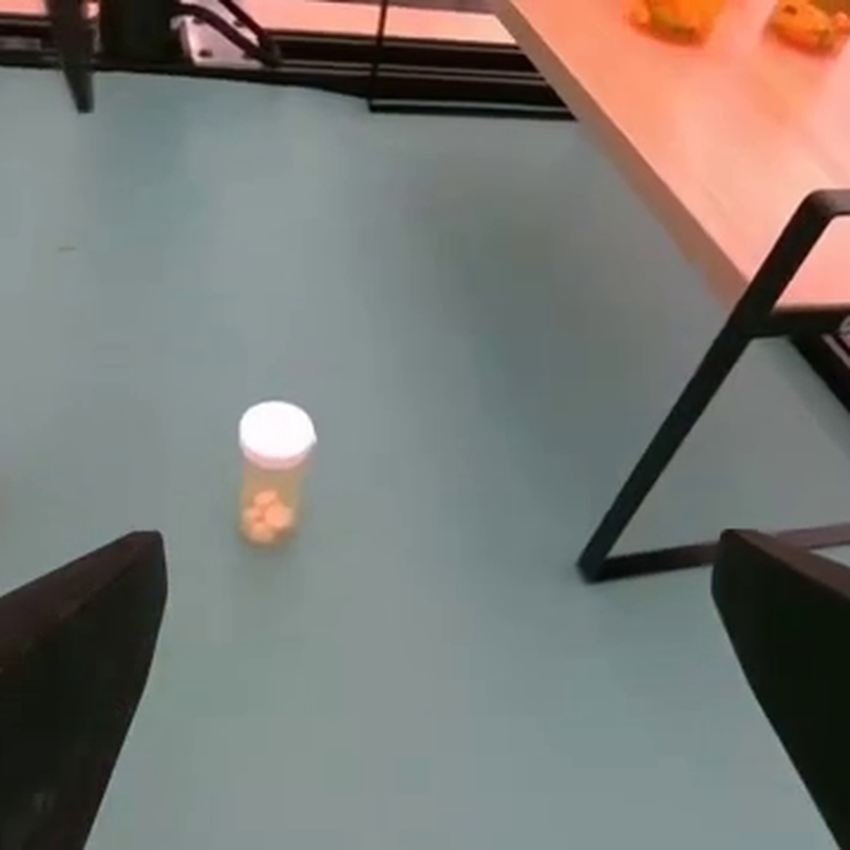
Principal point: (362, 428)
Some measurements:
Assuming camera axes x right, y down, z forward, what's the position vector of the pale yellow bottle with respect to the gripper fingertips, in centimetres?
-4.4, -0.4, 16.4

